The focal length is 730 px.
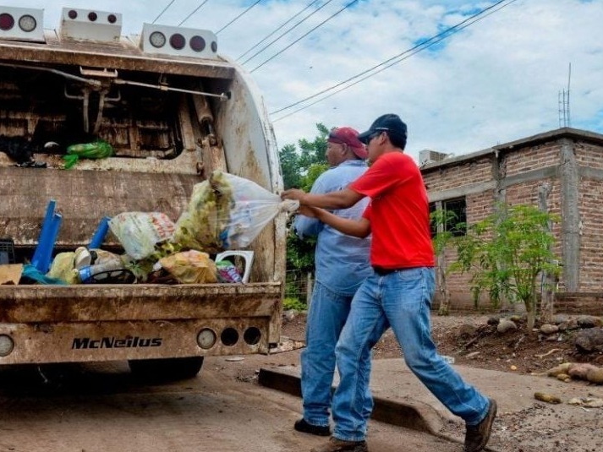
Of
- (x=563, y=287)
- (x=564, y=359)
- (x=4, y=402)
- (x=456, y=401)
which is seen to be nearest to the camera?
(x=456, y=401)

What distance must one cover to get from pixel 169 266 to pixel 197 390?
1696 mm

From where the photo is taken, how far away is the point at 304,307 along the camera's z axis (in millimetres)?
13493

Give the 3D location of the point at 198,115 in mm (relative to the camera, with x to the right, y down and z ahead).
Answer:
(-769, -825, 5380)

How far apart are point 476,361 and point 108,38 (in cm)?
417

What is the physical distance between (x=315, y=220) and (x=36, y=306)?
4.88 ft

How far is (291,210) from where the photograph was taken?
3801mm

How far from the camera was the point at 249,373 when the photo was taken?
20.8ft

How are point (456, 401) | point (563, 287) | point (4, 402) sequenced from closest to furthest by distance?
1. point (456, 401)
2. point (4, 402)
3. point (563, 287)

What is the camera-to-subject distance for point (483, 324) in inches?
339

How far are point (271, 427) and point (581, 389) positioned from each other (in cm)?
211

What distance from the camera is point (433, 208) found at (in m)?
15.4

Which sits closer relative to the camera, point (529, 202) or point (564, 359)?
point (564, 359)

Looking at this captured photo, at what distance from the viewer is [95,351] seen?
384 centimetres

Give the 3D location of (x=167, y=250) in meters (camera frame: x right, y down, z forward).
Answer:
(-0.75, 0.14, 4.04)

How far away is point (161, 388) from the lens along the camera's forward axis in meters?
5.38

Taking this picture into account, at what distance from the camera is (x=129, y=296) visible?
3766 millimetres

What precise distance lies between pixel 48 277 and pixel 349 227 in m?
1.75

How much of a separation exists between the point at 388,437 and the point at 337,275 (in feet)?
3.04

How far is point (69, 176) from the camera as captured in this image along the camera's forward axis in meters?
4.99

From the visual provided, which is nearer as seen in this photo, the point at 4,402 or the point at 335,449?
the point at 335,449

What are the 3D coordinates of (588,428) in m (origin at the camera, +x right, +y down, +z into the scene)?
(1.44, 1.02, 3.69)

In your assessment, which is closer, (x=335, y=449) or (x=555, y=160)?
(x=335, y=449)
